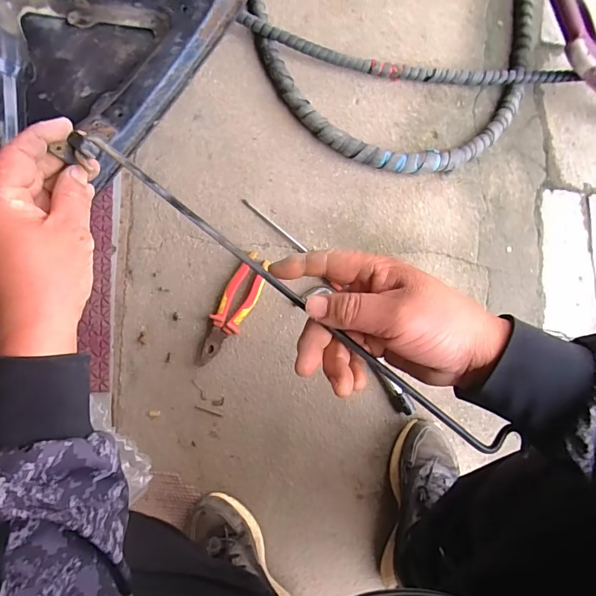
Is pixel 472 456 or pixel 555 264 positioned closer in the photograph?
pixel 472 456

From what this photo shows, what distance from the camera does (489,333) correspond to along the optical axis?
10.80 inches

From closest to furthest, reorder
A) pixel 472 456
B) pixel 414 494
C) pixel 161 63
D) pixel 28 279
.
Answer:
pixel 28 279, pixel 161 63, pixel 414 494, pixel 472 456

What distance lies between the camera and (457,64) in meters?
0.754

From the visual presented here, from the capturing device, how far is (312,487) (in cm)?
72.7

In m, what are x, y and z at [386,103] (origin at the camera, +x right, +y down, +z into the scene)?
(0.161, -0.353, 0.743)

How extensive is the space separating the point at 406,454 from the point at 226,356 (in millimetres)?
355

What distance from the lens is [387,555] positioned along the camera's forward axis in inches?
28.01

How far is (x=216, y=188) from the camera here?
0.750 m

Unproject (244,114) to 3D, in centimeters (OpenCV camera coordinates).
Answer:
(-9.8, -33.4, 74.4)

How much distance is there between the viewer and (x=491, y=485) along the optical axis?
1.580 feet

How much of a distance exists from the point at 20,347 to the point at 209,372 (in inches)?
18.46

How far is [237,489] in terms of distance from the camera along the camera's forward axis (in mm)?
723

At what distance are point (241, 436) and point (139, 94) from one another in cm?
57.6

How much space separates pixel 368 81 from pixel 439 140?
170mm

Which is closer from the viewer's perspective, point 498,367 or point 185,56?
point 498,367

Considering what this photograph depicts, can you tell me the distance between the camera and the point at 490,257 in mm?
786

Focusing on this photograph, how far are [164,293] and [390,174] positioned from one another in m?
0.461

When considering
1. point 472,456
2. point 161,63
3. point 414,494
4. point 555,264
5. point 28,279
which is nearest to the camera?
point 28,279

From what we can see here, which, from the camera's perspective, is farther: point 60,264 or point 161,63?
point 161,63

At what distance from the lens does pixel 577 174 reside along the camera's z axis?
856 millimetres

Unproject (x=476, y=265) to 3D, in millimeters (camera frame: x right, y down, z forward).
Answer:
(337, -60, 772)

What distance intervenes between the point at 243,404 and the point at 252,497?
164 mm
